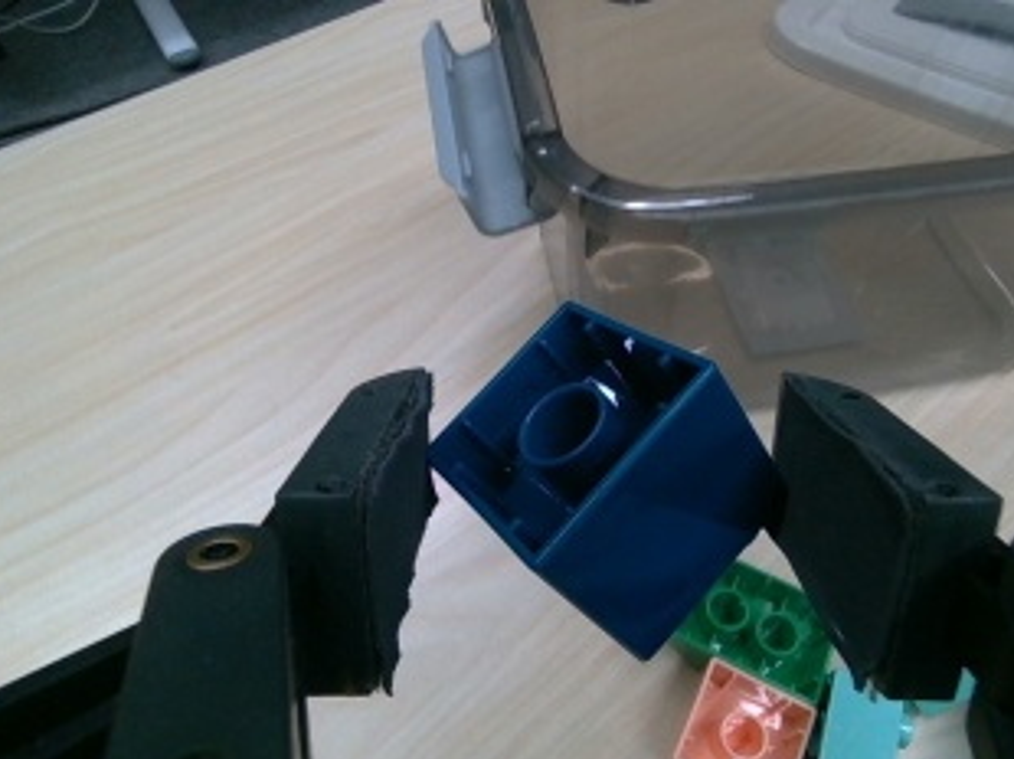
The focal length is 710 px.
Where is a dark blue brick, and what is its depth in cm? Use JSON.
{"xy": [606, 476], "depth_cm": 8.6}
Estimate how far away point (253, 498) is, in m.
0.264
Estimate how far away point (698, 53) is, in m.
0.420
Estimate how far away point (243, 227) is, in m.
0.343
